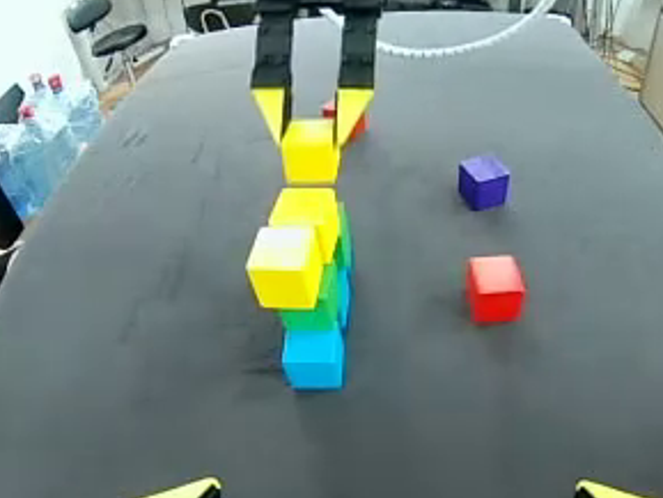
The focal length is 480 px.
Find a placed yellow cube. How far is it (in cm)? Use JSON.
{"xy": [310, 152], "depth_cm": 27.2}
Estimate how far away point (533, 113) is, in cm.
47.9
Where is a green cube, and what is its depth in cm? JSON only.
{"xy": [324, 313], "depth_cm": 26.2}
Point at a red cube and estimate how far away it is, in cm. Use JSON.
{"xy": [494, 278], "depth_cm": 29.5}
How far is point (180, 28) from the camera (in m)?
2.62
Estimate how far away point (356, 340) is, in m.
0.31
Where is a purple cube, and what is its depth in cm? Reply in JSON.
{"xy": [482, 175], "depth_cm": 36.0}
